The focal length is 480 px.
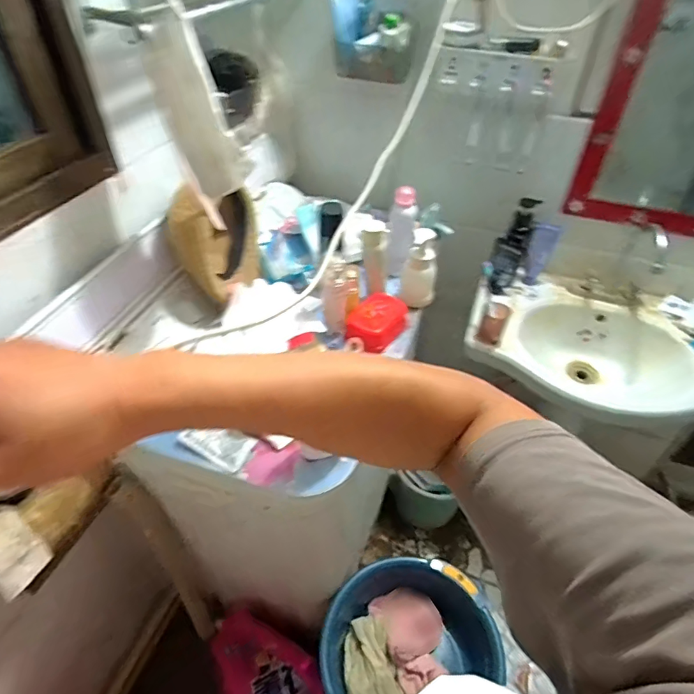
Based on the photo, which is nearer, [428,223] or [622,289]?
[428,223]

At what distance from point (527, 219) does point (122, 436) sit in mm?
1139

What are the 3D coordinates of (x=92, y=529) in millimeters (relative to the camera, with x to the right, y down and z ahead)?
(-665, 478, 1245)

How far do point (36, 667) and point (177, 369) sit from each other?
1277 mm

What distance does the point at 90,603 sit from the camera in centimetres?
121.1

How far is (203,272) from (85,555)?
861 millimetres

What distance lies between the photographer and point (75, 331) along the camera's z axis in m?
0.756

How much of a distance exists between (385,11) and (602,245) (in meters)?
0.753

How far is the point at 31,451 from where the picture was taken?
0.219m

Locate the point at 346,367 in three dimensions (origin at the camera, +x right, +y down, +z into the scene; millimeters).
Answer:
(-1, 13, 298)

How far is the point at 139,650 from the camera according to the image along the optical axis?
1.261m

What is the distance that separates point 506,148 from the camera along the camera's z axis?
42.04 inches

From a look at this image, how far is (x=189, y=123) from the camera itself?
710mm

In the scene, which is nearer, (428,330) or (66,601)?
(66,601)

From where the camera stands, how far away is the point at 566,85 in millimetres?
993

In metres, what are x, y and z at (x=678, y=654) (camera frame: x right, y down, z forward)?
(0.126, 0.116, 0.180)

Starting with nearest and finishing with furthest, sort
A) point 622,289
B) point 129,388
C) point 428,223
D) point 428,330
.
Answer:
point 129,388 → point 428,223 → point 622,289 → point 428,330

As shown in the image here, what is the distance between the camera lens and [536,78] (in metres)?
0.957

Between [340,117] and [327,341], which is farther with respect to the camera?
[340,117]

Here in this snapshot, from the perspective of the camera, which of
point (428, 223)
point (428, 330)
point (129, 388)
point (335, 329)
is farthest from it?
point (428, 330)

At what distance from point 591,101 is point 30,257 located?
1103mm

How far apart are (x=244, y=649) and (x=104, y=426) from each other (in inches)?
47.06

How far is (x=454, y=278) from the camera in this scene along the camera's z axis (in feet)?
4.437
